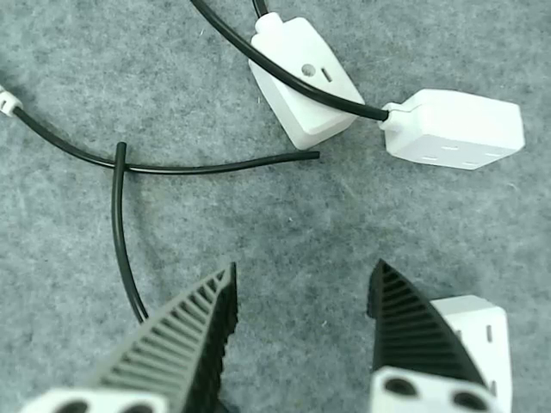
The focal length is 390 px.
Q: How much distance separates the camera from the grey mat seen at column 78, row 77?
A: 15.3 cm
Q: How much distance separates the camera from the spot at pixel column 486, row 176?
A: 16.9 cm
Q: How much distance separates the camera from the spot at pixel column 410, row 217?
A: 16.3 cm
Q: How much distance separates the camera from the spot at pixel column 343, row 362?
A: 15.4 cm
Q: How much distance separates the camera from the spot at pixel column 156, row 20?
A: 15.9 cm
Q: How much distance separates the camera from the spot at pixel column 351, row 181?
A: 16.1 cm
